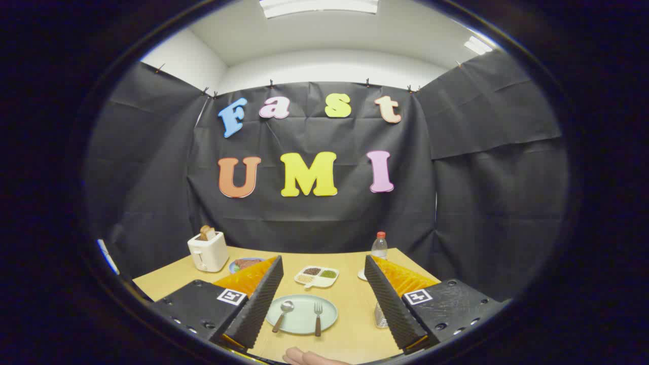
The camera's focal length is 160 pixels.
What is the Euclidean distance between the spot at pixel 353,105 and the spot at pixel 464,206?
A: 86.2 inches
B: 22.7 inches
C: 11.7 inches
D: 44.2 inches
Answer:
D
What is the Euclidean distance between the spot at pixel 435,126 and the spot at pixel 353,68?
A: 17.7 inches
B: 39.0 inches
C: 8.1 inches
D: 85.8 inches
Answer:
B
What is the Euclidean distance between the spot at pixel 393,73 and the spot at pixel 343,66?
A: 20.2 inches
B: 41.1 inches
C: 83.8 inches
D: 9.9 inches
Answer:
A
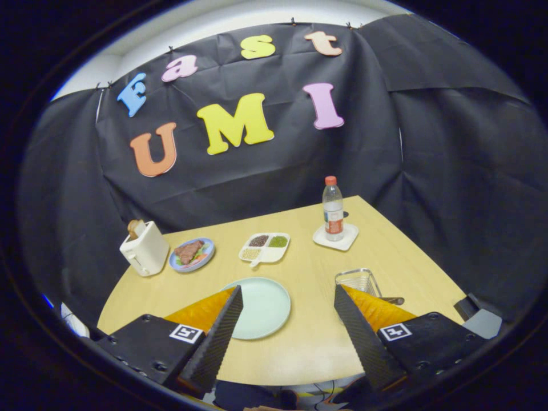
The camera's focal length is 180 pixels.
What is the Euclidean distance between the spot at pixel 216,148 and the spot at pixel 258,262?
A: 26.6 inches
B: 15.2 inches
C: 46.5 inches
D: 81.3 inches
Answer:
A
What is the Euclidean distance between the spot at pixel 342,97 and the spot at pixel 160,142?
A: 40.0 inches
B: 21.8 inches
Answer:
A
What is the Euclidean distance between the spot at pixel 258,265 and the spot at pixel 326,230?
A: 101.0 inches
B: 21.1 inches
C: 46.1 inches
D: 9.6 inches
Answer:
D
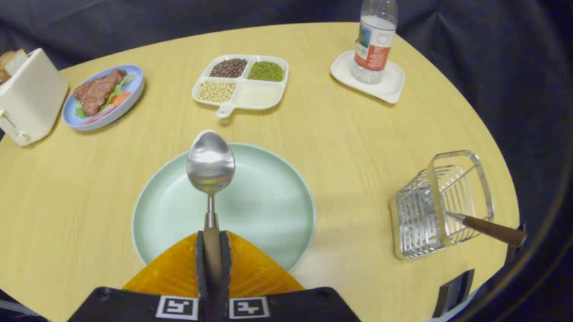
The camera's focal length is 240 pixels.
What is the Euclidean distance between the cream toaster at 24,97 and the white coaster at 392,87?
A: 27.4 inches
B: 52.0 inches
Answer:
A
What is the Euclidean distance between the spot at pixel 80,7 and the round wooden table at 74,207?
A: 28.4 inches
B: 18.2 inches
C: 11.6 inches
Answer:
A
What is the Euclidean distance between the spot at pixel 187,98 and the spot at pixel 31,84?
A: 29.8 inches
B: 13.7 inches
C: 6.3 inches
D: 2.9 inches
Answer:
B
